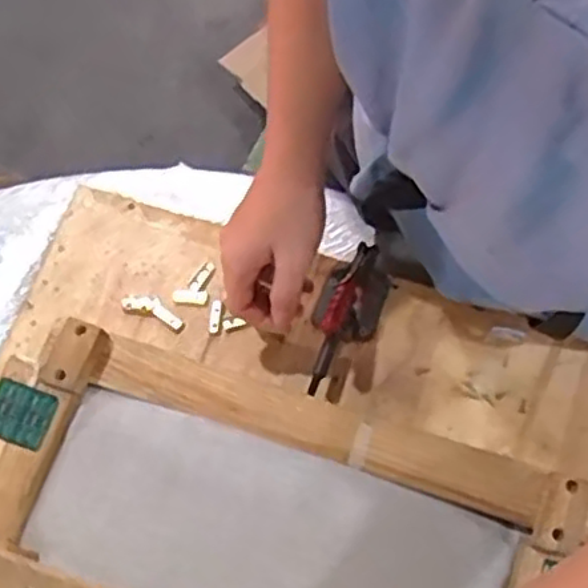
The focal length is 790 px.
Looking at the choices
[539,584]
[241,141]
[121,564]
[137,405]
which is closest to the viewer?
[539,584]

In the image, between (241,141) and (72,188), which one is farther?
(241,141)

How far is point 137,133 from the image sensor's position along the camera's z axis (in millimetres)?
2141

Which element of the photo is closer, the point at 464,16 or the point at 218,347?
the point at 464,16

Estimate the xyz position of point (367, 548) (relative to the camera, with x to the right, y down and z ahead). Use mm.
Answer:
(55, 190, 577)

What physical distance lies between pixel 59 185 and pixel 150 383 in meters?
0.252

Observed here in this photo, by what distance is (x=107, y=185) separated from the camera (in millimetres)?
770

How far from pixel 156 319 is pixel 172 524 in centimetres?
19.6

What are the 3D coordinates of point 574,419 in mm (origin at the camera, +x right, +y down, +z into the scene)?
(239, 107, 660)

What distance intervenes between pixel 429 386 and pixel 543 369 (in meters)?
0.101

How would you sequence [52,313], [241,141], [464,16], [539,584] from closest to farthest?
[464,16]
[539,584]
[52,313]
[241,141]

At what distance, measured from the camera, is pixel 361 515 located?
0.589 metres

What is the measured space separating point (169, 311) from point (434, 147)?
33.8 centimetres

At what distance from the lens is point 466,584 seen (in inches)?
22.26

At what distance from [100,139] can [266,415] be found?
1.586 m

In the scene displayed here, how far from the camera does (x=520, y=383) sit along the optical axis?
665 millimetres

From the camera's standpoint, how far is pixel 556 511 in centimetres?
56.7

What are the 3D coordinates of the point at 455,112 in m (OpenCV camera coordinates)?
(0.079, -0.088, 0.389)

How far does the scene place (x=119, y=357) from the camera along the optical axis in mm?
663

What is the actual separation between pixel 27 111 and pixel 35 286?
1.351 meters

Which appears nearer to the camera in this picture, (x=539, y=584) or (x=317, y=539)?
(x=539, y=584)

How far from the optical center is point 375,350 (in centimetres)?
68.5

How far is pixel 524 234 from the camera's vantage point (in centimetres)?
44.7
